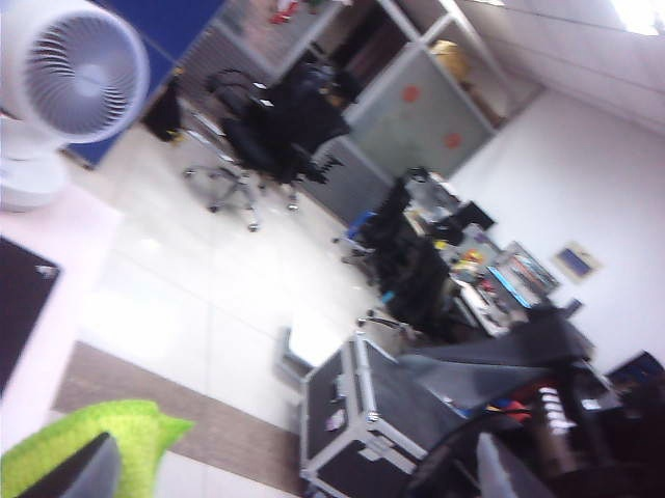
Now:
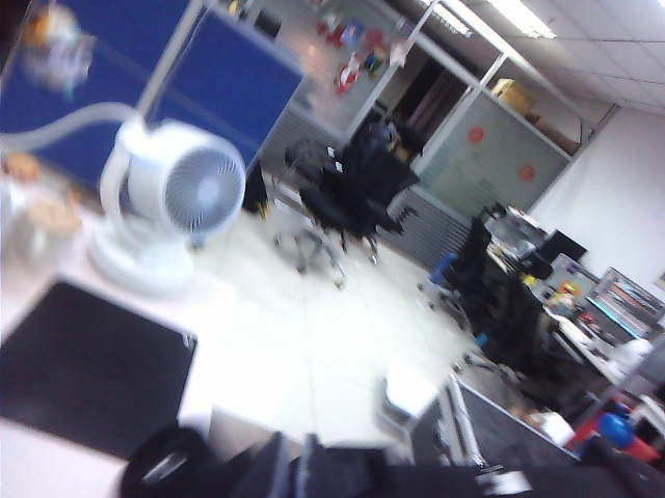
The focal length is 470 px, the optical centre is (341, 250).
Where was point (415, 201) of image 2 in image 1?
[341, 153]
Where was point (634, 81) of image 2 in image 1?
[564, 64]
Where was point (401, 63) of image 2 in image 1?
[344, 1]
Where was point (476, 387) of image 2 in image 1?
[377, 342]
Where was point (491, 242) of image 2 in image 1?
[409, 204]
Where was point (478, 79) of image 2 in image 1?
[420, 35]
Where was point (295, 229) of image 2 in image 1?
[210, 164]
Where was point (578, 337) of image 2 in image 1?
[475, 303]
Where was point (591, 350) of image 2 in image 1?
[485, 315]
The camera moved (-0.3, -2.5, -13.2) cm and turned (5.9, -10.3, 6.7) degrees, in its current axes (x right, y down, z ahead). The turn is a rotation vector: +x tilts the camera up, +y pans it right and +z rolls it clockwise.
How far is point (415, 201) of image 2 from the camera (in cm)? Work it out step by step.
In image 1: (341, 153)
Lens distortion: small
Corrected for the turn = (341, 153) rotated by (-5.9, 10.3, -6.7) degrees = (417, 197)
Disparity in y = 197 - 201 = -4 px, too small to triangulate
Depth by eye ≈ 503.5 cm
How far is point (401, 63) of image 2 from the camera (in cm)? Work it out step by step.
In image 1: (344, 1)
Lens distortion: small
Corrected for the turn = (344, 1) rotated by (-5.9, 10.3, -6.7) degrees = (402, 54)
Disparity in y = 54 - 63 = -9 px, too small to triangulate
Depth by eye ≈ 462.3 cm
